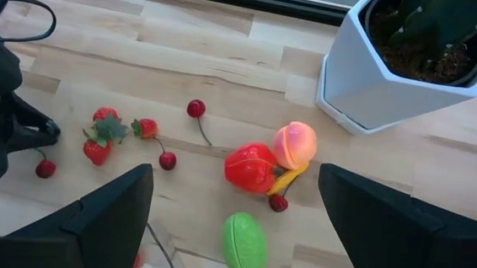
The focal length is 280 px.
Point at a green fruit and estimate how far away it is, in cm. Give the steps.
Location: (244, 238)
Endpoints: (222, 246), (266, 246)
Size in the image = 266 - 222 = 44 px
Physical size: about 4.7 cm
Distance = focal length * physical size / size in the image = 280 * 4.7 / 44 = 29.9 cm
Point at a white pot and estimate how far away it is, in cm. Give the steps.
Location: (369, 99)
Endpoints: (339, 28), (432, 110)
Size in the image = sqrt((432 - 339)^2 + (110 - 28)^2) = 124 px
Physical size: about 12.1 cm
Distance = focal length * physical size / size in the image = 280 * 12.1 / 124 = 27.3 cm
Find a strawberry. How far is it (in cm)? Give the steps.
Location: (145, 125)
Endpoints: (132, 128), (158, 128)
Size in the image = 158 - 132 = 26 px
Physical size: about 3.3 cm
Distance = focal length * physical size / size in the image = 280 * 3.3 / 26 = 35.5 cm
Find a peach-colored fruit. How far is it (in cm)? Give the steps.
Location: (295, 139)
Endpoints: (276, 156), (314, 133)
Size in the image = sqrt((314 - 276)^2 + (156 - 133)^2) = 44 px
Physical size: about 5.4 cm
Distance = focal length * physical size / size in the image = 280 * 5.4 / 44 = 34.4 cm
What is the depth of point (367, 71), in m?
0.256
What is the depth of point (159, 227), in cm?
33.5
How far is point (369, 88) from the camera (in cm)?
26.4
